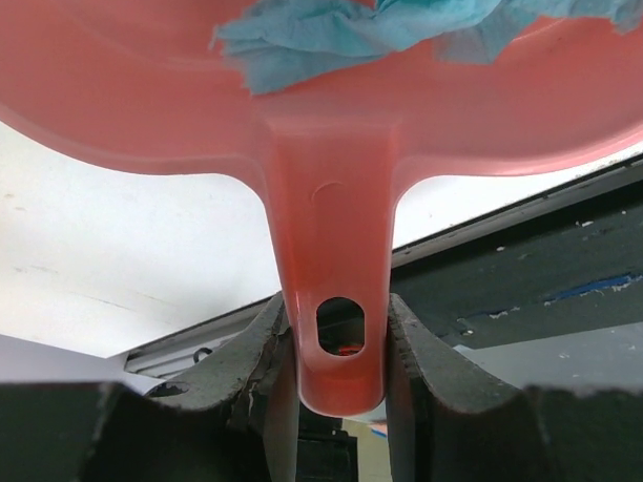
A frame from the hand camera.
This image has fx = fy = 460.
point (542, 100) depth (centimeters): 9.3
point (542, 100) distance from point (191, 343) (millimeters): 375
